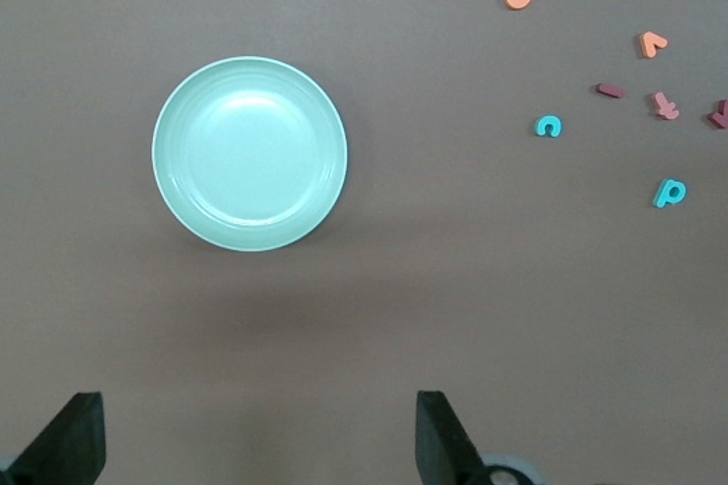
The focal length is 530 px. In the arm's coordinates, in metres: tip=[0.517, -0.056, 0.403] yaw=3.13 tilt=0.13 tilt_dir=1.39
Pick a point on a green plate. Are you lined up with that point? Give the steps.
Green plate: pixel (250, 155)
Where the gripper would land: (293, 182)
Error right in the image: about -0.044 m
Error up in the image: about 0.028 m
Image right, in the arm's axes = (cos(yaw), sin(yaw)) = (cos(3.13), sin(3.13)) = (-1.000, 0.012)
Image up, in the arm's axes = (-sin(yaw), cos(yaw)) = (-0.012, -1.000)
Move = error right * image right + error up * image up = -0.044 * (-1.000, 0.012) + 0.028 * (-0.012, -1.000) = (0.044, -0.029) m
New position = tip + move = (0.517, -0.056) + (0.044, -0.029) = (0.561, -0.085) m
Distance to move = sqrt(0.044^2 + (-0.029)^2) = 0.053 m
Lined up (within 0.02 m)? 0.053 >= 0.02, so no
